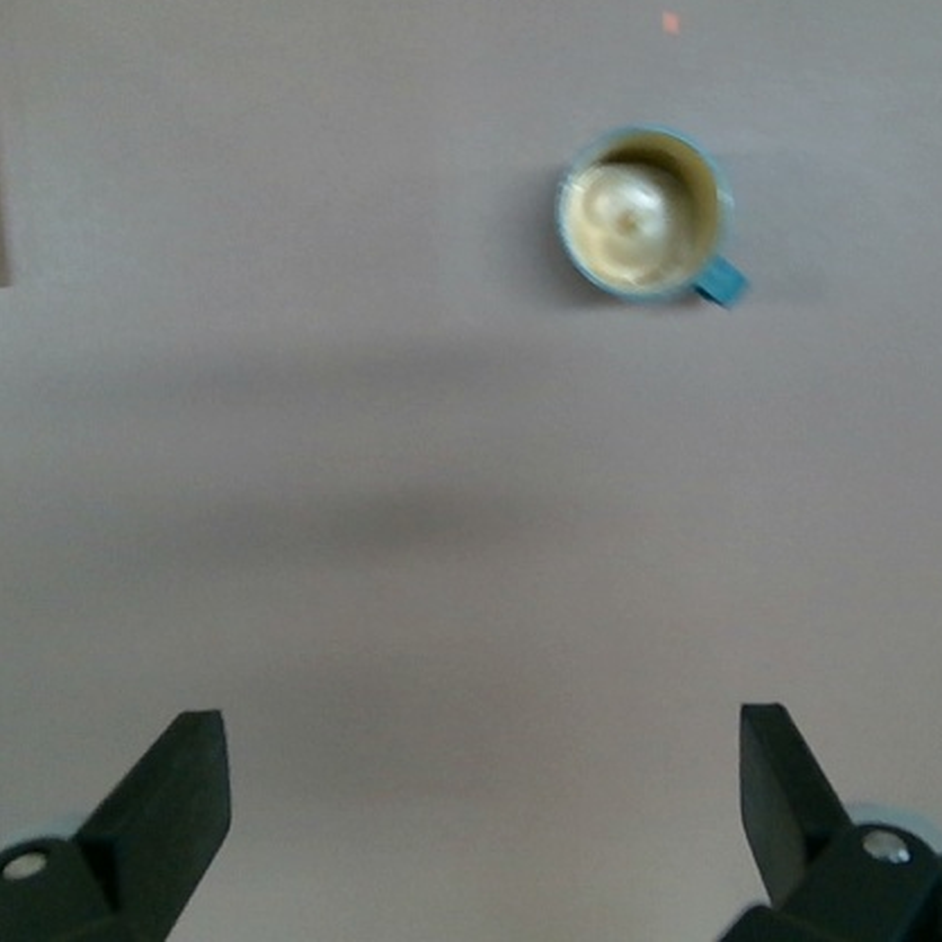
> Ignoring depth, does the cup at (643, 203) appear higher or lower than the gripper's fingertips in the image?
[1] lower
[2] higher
[2]
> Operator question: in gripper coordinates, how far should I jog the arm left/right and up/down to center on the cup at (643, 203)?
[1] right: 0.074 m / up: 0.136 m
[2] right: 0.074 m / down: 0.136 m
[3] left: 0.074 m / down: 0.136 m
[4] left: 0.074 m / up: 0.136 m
[1]
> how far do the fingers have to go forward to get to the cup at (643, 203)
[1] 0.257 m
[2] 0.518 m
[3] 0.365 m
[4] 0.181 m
[3]
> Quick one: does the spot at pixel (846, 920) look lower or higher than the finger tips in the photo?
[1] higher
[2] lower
[2]
